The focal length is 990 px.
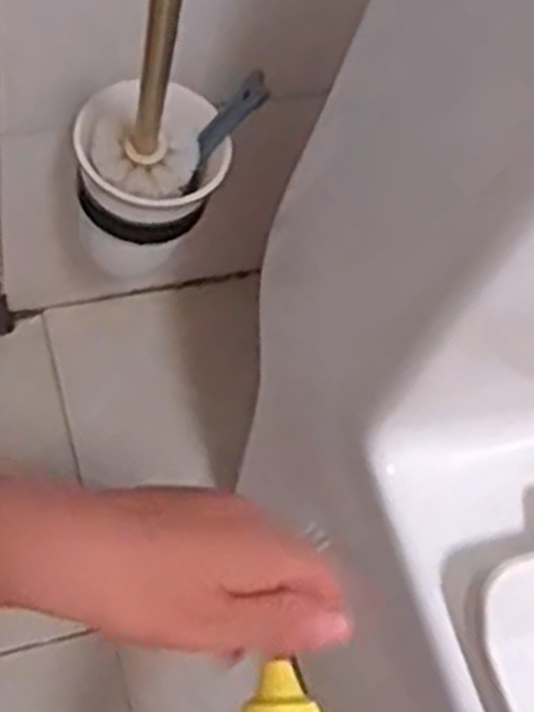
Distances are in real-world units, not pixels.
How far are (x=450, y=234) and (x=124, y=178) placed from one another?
298mm

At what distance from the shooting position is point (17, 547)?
348 mm

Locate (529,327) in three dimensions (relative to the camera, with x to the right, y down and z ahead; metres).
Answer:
(0.138, -0.017, 0.554)

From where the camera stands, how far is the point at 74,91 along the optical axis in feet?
2.21

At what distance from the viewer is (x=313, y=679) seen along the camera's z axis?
2.737ft

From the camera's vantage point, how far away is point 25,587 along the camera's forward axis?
0.35 m

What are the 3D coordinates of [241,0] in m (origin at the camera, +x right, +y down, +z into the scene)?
(-0.015, -0.233, 0.629)

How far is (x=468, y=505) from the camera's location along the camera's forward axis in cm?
51.3

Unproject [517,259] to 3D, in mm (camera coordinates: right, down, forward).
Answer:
(135, -55, 559)

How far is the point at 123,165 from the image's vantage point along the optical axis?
2.058ft

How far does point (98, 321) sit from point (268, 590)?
594mm

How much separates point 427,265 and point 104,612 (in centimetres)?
18.2

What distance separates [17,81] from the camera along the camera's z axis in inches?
25.62

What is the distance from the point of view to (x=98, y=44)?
641 mm

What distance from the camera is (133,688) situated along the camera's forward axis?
0.81 metres
